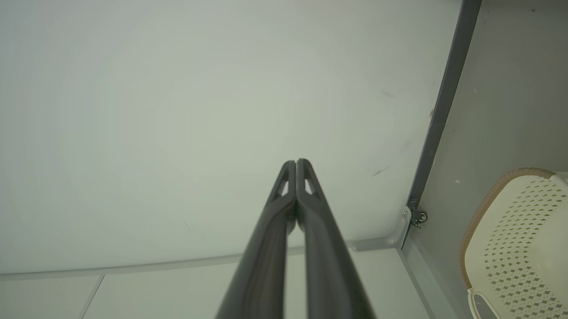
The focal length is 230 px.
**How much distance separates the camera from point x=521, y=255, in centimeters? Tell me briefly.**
Looking through the camera, point x=521, y=255 is about 41.0 centimeters away.

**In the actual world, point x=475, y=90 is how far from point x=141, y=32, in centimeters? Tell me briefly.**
Between point x=475, y=90 and point x=141, y=32, the distance is 73.1 centimeters.

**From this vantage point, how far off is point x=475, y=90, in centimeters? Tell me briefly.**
Point x=475, y=90 sits 50.9 centimeters from the camera.

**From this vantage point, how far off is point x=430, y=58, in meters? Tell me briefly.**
The distance between the lens and point x=430, y=58 is 0.517 meters.

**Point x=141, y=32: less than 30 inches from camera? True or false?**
True

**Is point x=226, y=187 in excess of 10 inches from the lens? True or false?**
True

